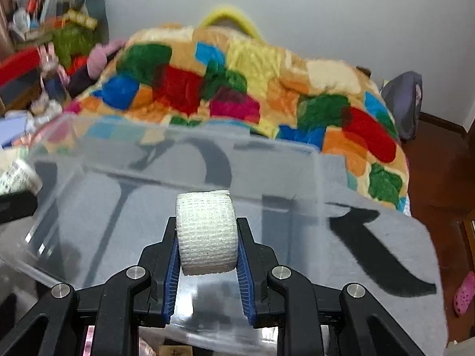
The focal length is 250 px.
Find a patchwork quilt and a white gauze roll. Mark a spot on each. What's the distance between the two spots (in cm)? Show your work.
Patchwork quilt: at (190, 77), depth ≈ 64.2 cm
White gauze roll: at (206, 221), depth ≈ 10.3 cm
Difference across the image ≈ 26.5 cm
Depth difference = 64.2 - 10.3 = 53.9 cm
Distance = √(difference across the image² + depth difference²) = √(26.5² + 53.9²) = 60.1 cm
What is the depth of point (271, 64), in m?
0.69
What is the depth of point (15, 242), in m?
0.20
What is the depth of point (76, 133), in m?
0.24
